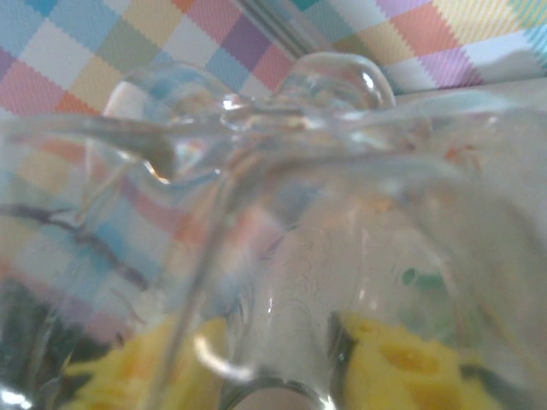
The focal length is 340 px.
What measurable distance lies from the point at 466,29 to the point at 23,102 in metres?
0.729

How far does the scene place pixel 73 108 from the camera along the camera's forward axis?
0.621 metres

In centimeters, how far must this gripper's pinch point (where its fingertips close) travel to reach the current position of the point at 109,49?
69.5

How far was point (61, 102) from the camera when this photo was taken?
610 millimetres

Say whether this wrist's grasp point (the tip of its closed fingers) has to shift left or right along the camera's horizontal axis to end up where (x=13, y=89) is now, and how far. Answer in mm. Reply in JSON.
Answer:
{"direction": "left", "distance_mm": 445}

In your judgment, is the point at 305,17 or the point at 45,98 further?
the point at 305,17

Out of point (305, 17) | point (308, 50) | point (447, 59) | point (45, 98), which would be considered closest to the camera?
point (447, 59)

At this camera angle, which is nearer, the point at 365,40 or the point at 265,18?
the point at 365,40

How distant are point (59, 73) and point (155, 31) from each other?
19.3cm

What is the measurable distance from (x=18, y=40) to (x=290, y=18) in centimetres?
50.5

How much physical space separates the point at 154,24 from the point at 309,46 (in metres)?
0.333

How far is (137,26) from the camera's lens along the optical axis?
2.089 feet

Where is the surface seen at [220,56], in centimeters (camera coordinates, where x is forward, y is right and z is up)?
(71.2, -10.3, 31.9)

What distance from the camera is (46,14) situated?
574 millimetres

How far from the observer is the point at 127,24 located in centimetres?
62.9

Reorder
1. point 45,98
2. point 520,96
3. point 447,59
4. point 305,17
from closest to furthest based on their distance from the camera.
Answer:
point 520,96
point 447,59
point 45,98
point 305,17

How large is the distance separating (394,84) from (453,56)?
165mm

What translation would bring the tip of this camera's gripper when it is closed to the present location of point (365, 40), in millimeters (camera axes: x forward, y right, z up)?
(537, 180, 348)

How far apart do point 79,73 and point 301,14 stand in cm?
44.3

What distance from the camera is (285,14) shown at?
2.310 feet

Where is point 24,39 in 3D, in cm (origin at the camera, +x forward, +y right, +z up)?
(56.8, -41.8, 28.4)

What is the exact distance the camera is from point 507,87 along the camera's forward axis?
50.0 cm

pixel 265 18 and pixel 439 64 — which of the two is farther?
pixel 265 18

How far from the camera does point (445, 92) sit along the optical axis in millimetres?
612

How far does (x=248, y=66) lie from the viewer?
740 mm

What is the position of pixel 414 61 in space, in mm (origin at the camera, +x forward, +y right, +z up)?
(602, 263, 261)
